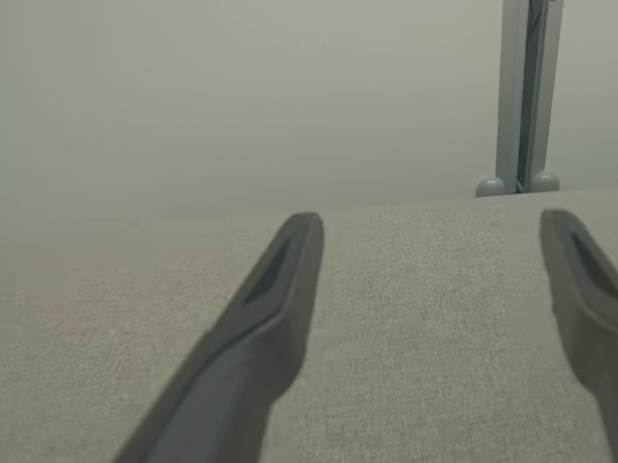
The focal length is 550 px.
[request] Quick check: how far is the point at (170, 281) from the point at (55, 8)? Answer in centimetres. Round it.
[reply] Around 44 cm, point to point.
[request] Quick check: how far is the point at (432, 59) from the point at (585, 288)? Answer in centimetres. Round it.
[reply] Around 60 cm, point to point.
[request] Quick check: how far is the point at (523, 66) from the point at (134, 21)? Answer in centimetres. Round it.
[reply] Around 46 cm, point to point.
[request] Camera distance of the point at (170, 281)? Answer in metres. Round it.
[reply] Roughly 0.38 m.
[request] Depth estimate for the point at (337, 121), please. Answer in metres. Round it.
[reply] The depth is 0.69 m.
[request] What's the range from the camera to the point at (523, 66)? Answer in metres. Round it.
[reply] About 0.62 m.
